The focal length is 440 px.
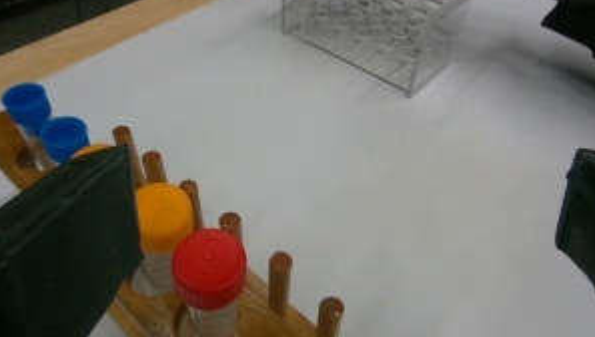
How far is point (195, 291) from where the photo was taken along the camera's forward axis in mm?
120

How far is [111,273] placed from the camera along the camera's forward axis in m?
0.08

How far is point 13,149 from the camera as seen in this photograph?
210 millimetres

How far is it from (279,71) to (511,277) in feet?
0.84

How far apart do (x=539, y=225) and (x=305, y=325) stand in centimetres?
17.7

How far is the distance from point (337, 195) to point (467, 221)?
3.53 inches

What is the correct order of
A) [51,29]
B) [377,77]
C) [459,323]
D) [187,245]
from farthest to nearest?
[51,29], [377,77], [459,323], [187,245]

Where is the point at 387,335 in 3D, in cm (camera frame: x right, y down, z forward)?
(5.0, 9.2, 24.2)

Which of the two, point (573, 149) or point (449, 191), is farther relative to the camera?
point (573, 149)

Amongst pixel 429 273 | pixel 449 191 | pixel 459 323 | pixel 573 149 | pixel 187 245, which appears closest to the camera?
pixel 187 245

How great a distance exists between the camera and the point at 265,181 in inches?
12.35

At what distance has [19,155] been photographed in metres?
0.21

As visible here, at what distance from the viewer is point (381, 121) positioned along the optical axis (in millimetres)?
358

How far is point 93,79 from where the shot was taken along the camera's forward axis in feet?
1.27

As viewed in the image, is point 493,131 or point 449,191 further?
point 493,131

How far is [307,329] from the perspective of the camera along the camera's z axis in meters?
0.23

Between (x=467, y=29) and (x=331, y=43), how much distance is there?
0.16 metres

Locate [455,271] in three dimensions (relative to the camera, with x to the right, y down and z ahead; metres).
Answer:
(0.097, 0.063, 0.269)

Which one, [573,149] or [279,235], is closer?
[279,235]

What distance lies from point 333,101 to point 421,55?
85mm

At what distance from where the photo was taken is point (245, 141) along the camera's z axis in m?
0.34

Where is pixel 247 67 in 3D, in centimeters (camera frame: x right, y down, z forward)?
(-4.7, -9.5, 40.5)

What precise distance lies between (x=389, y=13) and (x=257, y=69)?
13.1 cm
